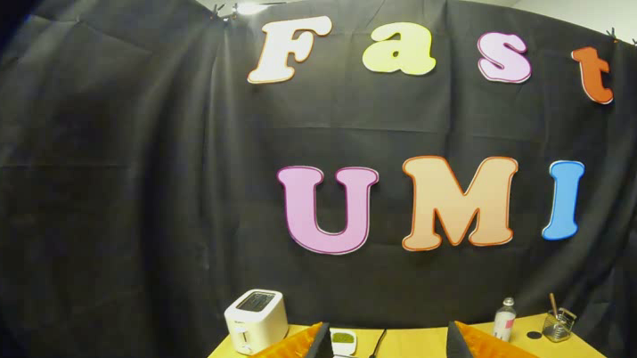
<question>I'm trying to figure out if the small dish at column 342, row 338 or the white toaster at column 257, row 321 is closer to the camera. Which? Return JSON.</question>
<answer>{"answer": "white toaster"}</answer>
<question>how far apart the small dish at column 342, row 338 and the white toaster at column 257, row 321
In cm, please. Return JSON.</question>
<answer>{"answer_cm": 27.5}</answer>
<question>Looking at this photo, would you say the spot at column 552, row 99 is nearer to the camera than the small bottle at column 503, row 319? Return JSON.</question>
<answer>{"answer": false}</answer>
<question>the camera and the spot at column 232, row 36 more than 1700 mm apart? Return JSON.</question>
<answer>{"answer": false}</answer>
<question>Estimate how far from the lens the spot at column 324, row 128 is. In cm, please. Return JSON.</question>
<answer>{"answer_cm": 81.8}</answer>
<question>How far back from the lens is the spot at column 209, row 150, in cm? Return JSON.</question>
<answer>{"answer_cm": 91.4}</answer>
